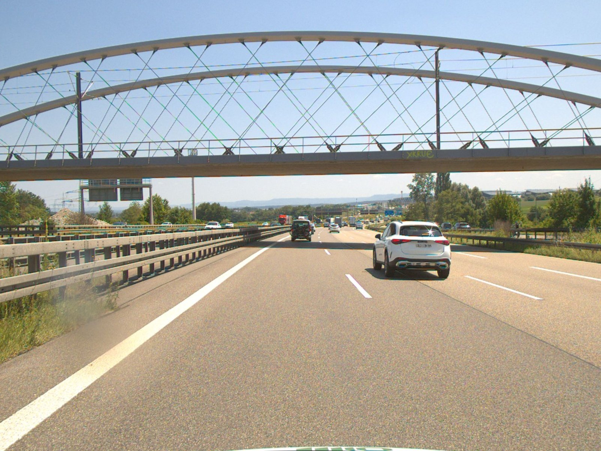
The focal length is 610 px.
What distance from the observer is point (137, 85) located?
54.5 meters

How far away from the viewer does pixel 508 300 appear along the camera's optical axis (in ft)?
40.9

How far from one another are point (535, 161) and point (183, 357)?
39.4 metres

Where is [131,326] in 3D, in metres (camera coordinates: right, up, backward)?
(-2.48, -1.40, -8.95)

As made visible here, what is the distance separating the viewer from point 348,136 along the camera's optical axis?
4106 cm

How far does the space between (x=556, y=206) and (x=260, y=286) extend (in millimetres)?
72512

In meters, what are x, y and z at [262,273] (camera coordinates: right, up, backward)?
(-1.16, -1.39, -18.69)

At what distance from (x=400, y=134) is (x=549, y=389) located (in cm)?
3550

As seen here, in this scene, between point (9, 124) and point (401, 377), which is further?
point (9, 124)

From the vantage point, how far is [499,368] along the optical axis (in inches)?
256

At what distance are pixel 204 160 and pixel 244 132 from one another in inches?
135

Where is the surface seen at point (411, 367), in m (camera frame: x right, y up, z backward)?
(1.20, -1.46, -6.55)

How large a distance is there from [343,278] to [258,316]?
24.5 ft

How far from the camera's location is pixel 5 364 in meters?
6.62

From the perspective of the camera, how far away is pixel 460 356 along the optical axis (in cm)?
710

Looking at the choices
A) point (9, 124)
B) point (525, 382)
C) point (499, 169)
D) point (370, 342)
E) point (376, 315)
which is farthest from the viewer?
point (9, 124)

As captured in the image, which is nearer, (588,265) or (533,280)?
(533,280)

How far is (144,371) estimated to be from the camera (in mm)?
6247

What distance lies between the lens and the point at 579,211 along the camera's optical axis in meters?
74.2

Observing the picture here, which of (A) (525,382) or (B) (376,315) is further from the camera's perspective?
(B) (376,315)

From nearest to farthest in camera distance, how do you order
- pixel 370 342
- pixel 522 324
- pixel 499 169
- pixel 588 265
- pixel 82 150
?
1. pixel 370 342
2. pixel 522 324
3. pixel 588 265
4. pixel 499 169
5. pixel 82 150

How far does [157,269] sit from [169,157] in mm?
24878

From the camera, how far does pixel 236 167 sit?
143 ft
